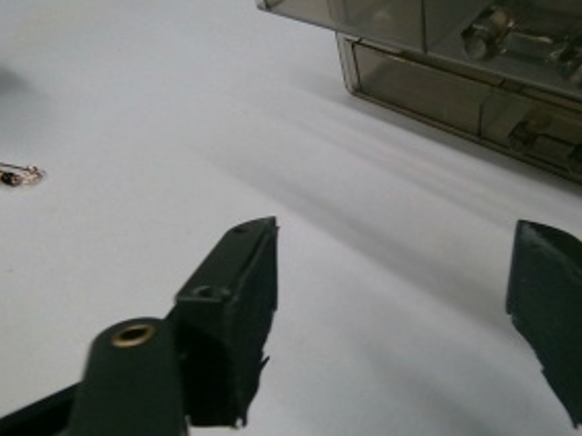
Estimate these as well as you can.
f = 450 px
**Question:** Next, the distance between the pin at x=7, y=173 and the point at x=225, y=214.
**Answer:** 5.8 inches

**Question:** What's the camera's distance to the pin at x=7, y=173?
**Answer:** 10.9 inches

**Question:** Which has more distance from the camera: the point at x=474, y=272 or the point at x=395, y=167?
**Answer:** the point at x=395, y=167

**Question:** Say how far the point at x=496, y=89 is from the point at x=223, y=416.
**Answer:** 6.3 inches

**Question:** The point at x=426, y=153 from the point at x=521, y=387, distance?
**Answer:** 4.4 inches

